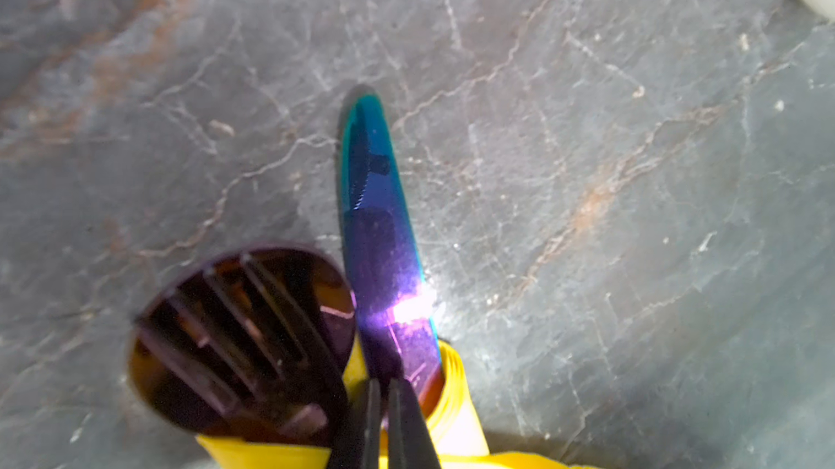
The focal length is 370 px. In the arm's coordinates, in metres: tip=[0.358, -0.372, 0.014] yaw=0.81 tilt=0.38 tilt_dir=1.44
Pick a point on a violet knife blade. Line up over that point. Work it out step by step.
Violet knife blade: at (381, 261)
Spot straight below the gripper: (372, 393)
Gap right in the picture: about 0.001 m
Gap up in the picture: about 0.037 m
Picture right, in the arm's axes = (cos(yaw), sin(yaw)) = (cos(0.81), sin(0.81)) = (0.689, 0.724)
Picture up, in the arm's axes = (-sin(yaw), cos(yaw)) = (-0.724, 0.689)
Move = gap right * picture right + gap up * picture up = 0.001 * (0.689, 0.724) + 0.037 * (-0.724, 0.689) = (-0.026, 0.026) m
New position = tip + move = (0.358, -0.372) + (-0.026, 0.026) = (0.332, -0.346) m
Distance to move = sqrt((-0.026)^2 + 0.026^2) = 0.037 m
Lined up already (within 0.02 m)? 0.037 >= 0.02, so no
